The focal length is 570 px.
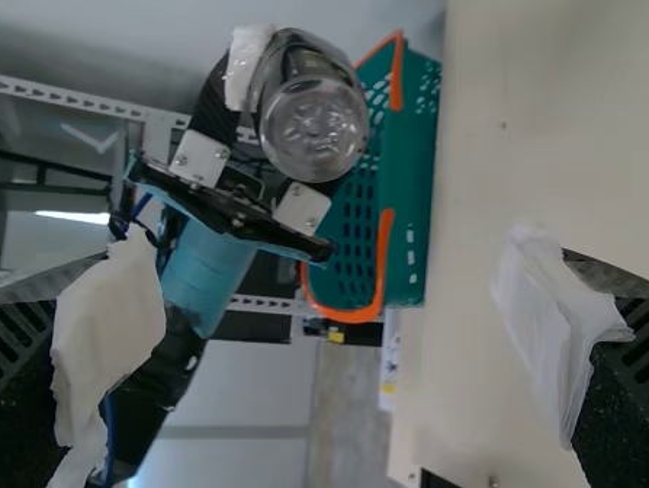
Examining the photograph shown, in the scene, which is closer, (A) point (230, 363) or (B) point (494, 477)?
(B) point (494, 477)

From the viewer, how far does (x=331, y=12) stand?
91.8 cm

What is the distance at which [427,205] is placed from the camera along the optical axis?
0.698 m

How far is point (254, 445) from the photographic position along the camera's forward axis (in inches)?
109.49

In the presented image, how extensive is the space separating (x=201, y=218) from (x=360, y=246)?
1.705 ft

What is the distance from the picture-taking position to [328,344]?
2.791 m

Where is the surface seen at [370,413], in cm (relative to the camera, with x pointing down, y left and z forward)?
(69.5, -19.2, 230.9)

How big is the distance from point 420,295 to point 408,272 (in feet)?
0.130

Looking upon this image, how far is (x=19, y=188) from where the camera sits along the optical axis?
1.367 metres

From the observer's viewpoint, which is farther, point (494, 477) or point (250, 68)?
point (494, 477)

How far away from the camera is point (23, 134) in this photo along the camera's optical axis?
138.2 centimetres

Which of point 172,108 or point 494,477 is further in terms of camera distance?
point 172,108

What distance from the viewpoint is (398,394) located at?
3.098 feet

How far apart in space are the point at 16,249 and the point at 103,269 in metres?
2.071

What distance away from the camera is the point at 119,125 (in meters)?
1.216

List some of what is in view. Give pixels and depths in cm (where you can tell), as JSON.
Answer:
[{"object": "white metal rack", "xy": [44, 84]}, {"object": "teal basket", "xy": [413, 173], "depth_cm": 69.3}]

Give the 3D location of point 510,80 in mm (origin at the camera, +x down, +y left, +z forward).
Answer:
(-167, -191, 578)

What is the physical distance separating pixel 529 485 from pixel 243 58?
0.423 metres
